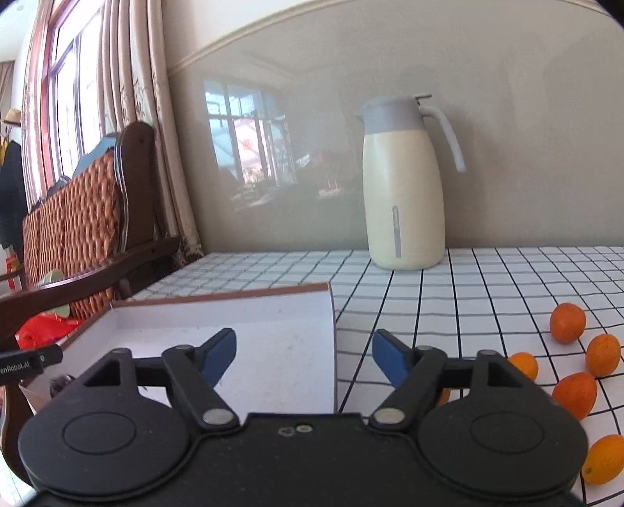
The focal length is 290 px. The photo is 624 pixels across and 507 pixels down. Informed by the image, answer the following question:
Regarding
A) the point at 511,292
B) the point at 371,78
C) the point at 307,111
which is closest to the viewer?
the point at 511,292

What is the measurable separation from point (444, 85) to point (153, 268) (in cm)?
76.8

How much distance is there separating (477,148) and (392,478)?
1.839ft

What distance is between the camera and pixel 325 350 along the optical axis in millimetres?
285

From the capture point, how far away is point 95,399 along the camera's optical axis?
52 millimetres

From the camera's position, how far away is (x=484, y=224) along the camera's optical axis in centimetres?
47.9

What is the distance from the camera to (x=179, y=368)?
0.08 metres

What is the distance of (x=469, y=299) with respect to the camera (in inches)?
12.67

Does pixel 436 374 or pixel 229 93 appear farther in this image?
pixel 229 93

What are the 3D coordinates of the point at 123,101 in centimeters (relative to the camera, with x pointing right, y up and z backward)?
(-53.8, 48.4, -63.7)

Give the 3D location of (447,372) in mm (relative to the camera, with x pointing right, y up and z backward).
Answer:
(44, -33, -78)

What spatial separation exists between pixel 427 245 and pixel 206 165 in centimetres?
57.0

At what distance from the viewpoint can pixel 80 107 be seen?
3.474ft

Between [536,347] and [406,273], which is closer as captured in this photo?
[536,347]

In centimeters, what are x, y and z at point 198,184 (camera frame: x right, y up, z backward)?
(-28.6, 21.5, -72.5)

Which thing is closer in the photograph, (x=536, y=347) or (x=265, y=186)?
(x=536, y=347)

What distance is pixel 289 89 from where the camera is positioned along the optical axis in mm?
544

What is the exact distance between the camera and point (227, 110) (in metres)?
0.62

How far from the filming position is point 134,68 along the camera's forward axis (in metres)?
0.60

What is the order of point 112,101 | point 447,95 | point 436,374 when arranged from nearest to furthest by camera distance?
point 436,374, point 447,95, point 112,101

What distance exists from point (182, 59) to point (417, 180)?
710mm

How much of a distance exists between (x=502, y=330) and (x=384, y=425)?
10.75 inches

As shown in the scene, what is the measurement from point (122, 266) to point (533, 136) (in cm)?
88.0
